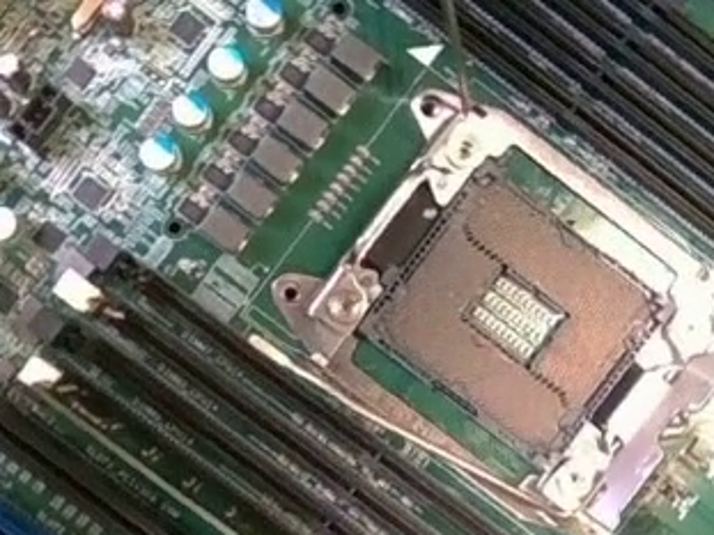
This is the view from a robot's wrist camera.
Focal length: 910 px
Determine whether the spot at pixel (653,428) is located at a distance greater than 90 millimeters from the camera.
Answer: Yes.
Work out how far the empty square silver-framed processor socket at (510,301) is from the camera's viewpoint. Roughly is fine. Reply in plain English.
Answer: The camera is 226 millimeters from the empty square silver-framed processor socket at (510,301).
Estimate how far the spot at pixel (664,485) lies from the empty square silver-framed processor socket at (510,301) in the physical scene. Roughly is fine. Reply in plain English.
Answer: Looks like 60 millimeters.
